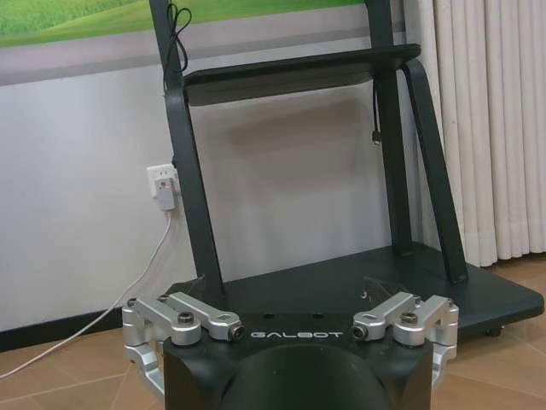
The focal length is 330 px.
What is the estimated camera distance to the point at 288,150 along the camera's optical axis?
94.4 cm

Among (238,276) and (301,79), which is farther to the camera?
(238,276)

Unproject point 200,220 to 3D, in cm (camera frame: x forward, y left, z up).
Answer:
(64.3, 13.3, -2.6)

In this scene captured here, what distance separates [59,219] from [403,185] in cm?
92.3

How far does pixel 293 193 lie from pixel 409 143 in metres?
0.348

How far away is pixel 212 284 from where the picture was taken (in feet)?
2.102

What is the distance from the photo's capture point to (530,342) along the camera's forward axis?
0.631 m

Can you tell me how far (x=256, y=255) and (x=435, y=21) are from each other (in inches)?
30.00

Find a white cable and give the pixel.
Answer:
(157,250)

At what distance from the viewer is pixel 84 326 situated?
0.933 m

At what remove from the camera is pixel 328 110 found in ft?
3.089

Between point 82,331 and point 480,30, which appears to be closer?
point 480,30

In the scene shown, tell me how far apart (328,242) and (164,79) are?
2.055 feet

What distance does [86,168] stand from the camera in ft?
2.879

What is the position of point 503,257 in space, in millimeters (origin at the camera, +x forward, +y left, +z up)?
(912, -647, -138)

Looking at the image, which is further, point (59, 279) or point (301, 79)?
point (59, 279)

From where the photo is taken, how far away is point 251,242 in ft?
3.175

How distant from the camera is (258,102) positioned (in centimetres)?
91.0

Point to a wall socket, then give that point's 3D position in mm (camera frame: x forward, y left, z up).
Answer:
(162, 186), at (880, 282, 55)
